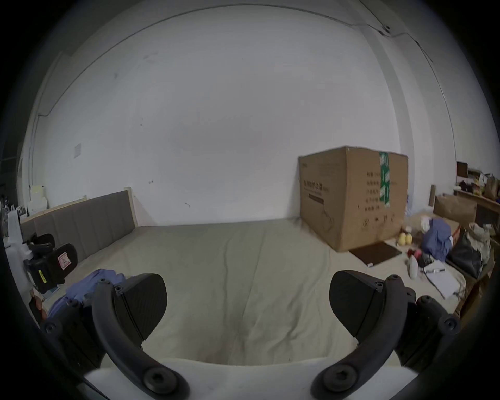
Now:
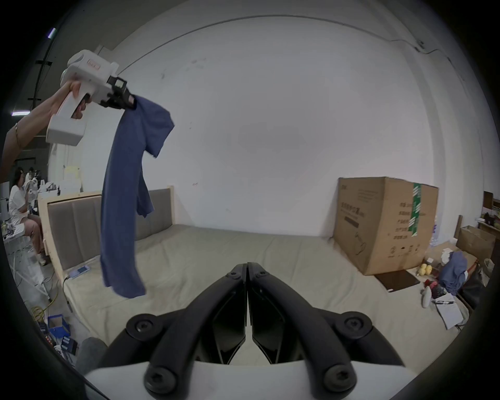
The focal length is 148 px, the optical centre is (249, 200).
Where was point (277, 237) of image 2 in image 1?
[241, 225]
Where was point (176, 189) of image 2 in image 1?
[133, 190]
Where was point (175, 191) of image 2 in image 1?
[133, 193]
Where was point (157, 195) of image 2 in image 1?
[114, 199]
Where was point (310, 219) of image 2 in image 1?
[273, 202]
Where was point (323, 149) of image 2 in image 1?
[279, 128]
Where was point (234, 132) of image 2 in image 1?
[185, 121]
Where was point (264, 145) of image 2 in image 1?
[216, 131]
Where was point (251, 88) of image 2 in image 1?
[202, 75]
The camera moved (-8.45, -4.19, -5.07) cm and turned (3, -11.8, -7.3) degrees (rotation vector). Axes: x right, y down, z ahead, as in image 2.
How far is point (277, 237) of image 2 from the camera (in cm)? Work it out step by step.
Match in image 1: (241, 225)
Lens distortion: small
Without the rotation = (241, 225) rotated by (-3, 11.8, 7.3) degrees = (268, 234)
Shift in x = 268 - 277 = -9 px, too small to triangulate
Estimated depth: about 112.8 cm
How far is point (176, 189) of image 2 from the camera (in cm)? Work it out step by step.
Match in image 1: (133, 190)
Lens distortion: too large to triangulate
Estimated depth: about 134.3 cm
